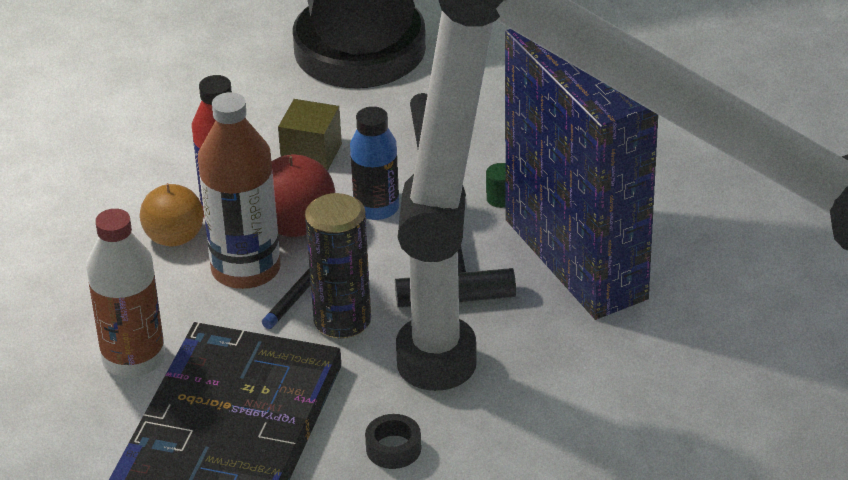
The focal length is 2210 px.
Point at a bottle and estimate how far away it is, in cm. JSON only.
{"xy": [375, 164], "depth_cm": 209.9}
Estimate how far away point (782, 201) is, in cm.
214.8
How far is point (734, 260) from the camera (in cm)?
208.3
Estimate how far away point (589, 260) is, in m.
1.991
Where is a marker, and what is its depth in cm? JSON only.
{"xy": [287, 301], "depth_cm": 203.8}
